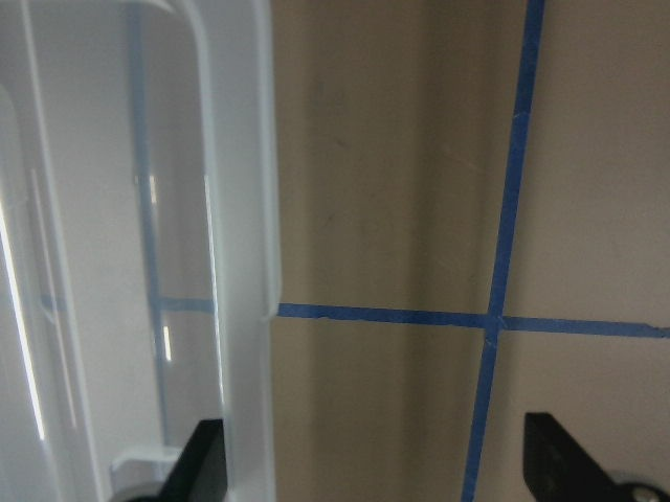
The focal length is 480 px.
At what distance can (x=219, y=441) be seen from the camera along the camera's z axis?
0.134 meters

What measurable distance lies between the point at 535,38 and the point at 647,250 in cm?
15.4

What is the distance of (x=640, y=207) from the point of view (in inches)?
12.01

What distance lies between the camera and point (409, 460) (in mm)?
363

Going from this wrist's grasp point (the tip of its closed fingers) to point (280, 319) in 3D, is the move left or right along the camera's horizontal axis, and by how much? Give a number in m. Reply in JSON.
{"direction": "left", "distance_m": 0.053}

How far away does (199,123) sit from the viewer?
0.299m

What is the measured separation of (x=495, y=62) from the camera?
286mm

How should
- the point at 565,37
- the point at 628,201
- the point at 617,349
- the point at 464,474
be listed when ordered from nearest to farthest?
the point at 565,37, the point at 628,201, the point at 617,349, the point at 464,474

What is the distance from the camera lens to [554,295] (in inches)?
12.72

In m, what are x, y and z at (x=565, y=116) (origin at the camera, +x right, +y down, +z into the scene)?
(0.136, -0.079, 0.292)

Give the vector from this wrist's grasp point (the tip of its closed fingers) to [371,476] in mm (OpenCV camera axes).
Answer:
(12, 114, 208)

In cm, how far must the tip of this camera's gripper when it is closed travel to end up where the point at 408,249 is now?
17.3

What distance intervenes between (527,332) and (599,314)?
0.049 metres

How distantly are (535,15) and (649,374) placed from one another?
0.252 metres

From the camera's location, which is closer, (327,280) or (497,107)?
(497,107)

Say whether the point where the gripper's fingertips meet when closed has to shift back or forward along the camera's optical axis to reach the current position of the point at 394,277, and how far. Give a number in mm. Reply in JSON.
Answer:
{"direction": "forward", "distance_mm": 165}

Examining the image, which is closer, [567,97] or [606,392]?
[567,97]

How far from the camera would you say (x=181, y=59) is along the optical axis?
0.955 ft

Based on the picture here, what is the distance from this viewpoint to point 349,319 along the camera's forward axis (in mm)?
334

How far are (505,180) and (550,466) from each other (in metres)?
0.208

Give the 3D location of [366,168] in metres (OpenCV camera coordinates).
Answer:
(0.016, -0.050, 0.306)

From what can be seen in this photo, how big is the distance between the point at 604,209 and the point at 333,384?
216 millimetres

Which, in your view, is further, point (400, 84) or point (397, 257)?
point (397, 257)

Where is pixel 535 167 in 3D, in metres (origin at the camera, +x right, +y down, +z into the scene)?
(0.121, -0.050, 0.301)

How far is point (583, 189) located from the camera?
0.304 metres

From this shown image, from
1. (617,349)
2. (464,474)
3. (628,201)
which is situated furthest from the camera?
(464,474)

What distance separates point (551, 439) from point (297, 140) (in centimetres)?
22.7
